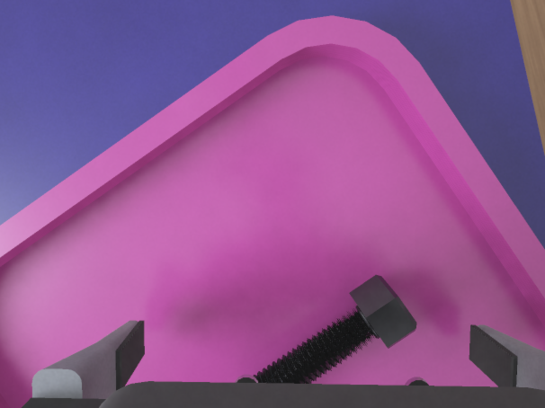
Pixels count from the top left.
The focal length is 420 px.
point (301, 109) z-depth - 13.7 cm
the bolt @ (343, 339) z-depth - 13.0 cm
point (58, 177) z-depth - 14.1 cm
